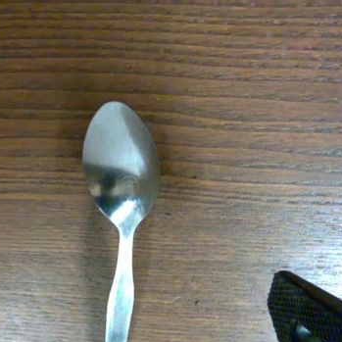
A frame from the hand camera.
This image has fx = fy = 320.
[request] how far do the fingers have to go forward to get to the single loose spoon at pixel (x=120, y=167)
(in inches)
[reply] 1 inch
